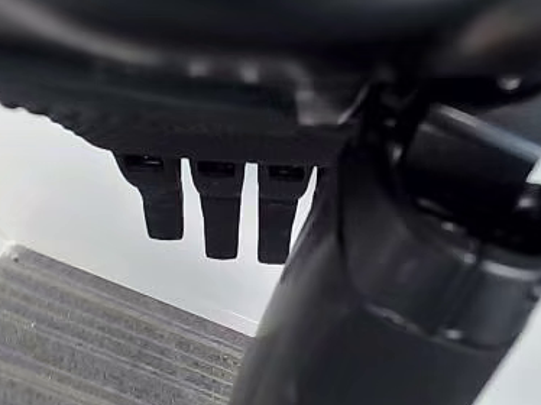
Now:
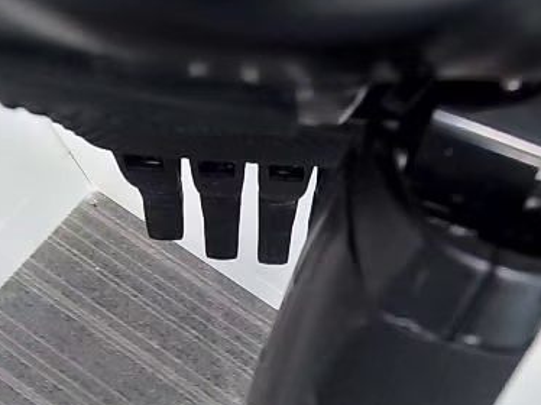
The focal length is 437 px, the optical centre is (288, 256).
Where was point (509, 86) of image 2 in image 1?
on the gripper
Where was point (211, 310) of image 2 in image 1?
[164, 342]
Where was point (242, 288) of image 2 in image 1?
[191, 314]
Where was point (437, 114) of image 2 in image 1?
on the gripper
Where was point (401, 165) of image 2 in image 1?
on the gripper
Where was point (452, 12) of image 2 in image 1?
on the gripper
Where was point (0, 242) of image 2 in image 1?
out of view
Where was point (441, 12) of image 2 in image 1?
on the gripper
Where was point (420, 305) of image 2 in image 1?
on the gripper
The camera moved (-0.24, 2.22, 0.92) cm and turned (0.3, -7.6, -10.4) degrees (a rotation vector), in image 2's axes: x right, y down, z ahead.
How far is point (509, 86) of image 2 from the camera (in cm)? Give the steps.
Match in image 1: it moves with the camera, so can't triangulate
Depth ≈ 4.9 cm
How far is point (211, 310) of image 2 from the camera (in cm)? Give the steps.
Match in image 1: (164, 342)
Lens distortion: small
Corrected for the turn = (164, 342) rotated by (-0.3, 7.6, 10.4) degrees = (211, 324)
Parallax in y = 324 − 310 = 14 px
Pixels from centre = 324 − 256 = 68 px
Depth = (focal length × move down − pixels from centre × move ahead) ÷ parallax = (437 × 2.22 − 68 × 0.92) ÷ 14 = (970.14 − 62.56) ÷ 14 = 907.58 ÷ 14 = 64.8 cm
